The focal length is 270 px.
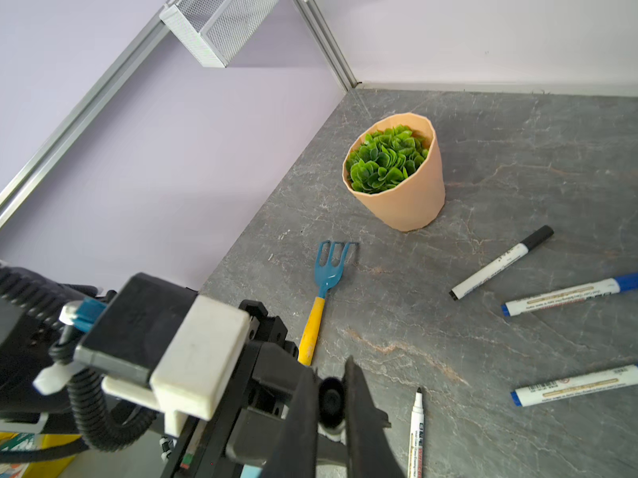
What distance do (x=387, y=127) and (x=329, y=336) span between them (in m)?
0.321

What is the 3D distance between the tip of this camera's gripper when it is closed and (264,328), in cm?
10.3

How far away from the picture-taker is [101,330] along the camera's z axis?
9.1cm

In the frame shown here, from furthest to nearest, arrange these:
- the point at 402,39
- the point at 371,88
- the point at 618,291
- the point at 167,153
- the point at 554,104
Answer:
the point at 371,88 > the point at 167,153 > the point at 402,39 > the point at 554,104 > the point at 618,291

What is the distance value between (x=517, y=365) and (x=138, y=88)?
0.750 m

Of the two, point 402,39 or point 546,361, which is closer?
point 546,361

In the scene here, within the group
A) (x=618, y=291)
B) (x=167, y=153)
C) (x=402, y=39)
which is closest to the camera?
(x=618, y=291)

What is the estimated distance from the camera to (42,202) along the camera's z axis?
537mm

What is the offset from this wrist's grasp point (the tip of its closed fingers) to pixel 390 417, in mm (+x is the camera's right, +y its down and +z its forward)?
(86, 157, 236)

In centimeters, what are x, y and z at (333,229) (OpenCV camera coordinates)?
(3.0, -1.9, 53.5)

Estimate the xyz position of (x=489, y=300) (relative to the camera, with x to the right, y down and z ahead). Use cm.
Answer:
(20.9, 7.0, 32.1)

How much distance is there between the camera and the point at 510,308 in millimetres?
295

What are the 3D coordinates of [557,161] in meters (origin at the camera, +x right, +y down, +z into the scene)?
(0.320, -0.098, 0.343)

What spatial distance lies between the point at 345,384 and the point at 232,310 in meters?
0.049

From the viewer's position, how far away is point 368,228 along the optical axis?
19.02 inches

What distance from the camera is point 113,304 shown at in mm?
95

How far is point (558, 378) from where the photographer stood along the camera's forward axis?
0.847 feet

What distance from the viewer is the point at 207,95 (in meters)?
0.608

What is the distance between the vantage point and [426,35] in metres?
0.502

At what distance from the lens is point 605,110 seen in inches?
13.18

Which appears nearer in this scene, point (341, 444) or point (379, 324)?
point (341, 444)

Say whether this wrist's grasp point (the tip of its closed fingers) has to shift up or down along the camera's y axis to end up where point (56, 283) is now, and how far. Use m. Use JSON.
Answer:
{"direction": "up", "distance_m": 0.028}

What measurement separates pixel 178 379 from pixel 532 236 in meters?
0.382

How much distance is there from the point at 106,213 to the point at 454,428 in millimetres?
720

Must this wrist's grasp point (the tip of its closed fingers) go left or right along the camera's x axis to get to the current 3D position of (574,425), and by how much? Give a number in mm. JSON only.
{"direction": "right", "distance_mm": 230}

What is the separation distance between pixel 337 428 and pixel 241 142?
2.269 feet

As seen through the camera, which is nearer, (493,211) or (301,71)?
(493,211)
